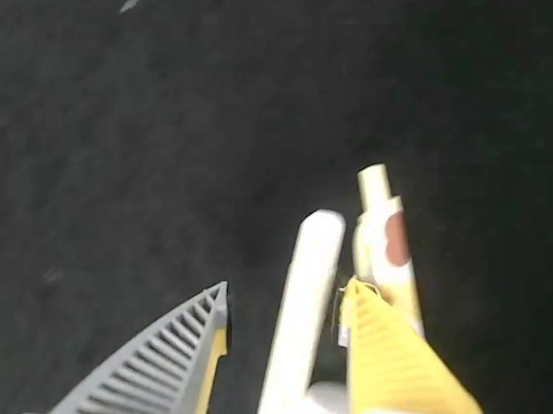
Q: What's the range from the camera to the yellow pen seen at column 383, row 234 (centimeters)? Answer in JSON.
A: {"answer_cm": 14.5}
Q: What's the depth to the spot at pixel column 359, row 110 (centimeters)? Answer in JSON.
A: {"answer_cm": 14.5}
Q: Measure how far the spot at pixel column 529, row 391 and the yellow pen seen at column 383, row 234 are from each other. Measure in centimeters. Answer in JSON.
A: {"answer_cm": 7.5}
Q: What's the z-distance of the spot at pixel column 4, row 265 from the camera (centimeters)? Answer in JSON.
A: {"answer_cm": 15.2}
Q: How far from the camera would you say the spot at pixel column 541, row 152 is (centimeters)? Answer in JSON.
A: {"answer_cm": 14.5}
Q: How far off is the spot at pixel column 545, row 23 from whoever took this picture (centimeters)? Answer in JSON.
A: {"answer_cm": 14.1}
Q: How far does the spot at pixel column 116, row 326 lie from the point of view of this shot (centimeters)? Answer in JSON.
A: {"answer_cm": 15.3}
